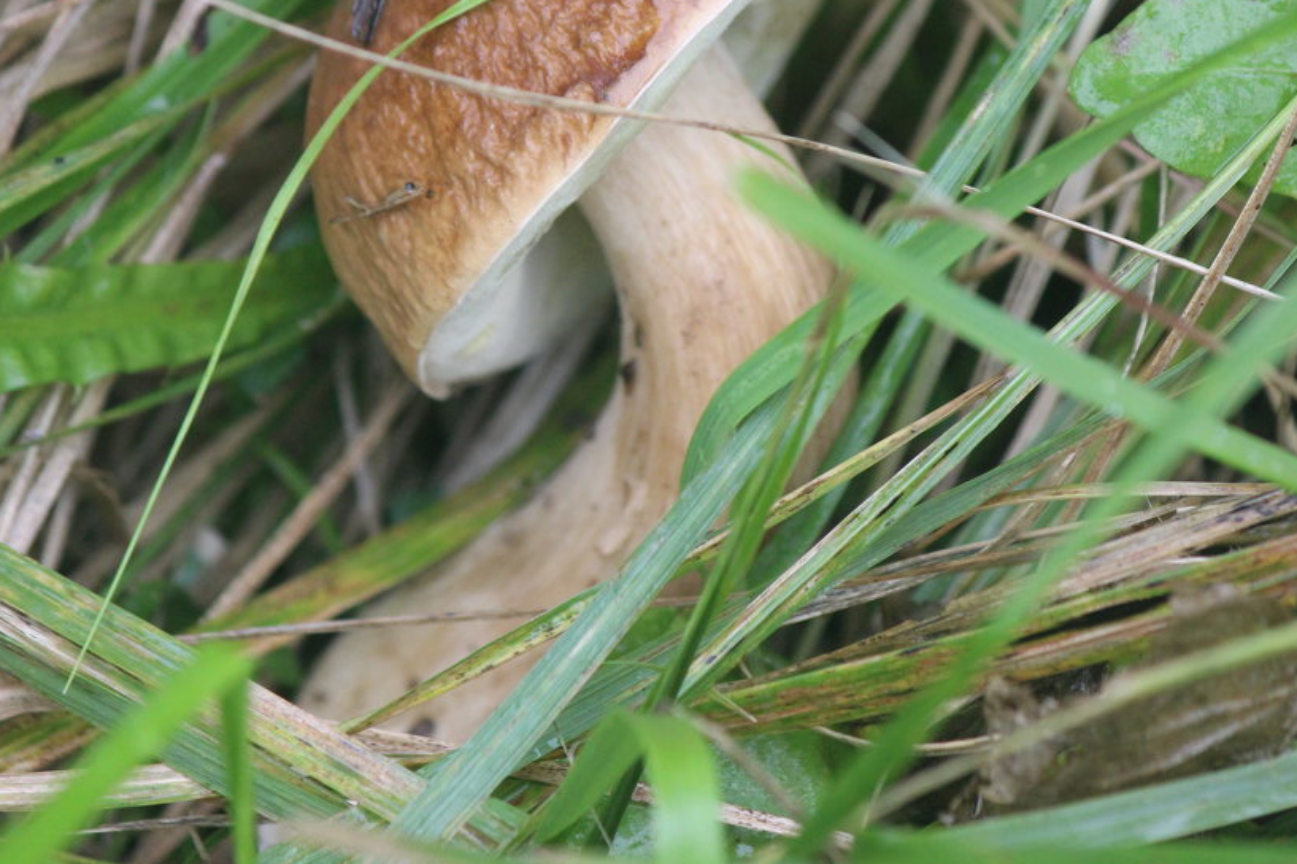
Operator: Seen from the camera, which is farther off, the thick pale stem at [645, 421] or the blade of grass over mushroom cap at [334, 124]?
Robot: The thick pale stem.
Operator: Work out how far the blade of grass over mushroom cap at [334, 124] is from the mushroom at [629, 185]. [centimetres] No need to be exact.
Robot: 4 cm.
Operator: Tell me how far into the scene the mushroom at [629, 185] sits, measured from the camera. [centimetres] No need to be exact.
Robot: 22 cm.
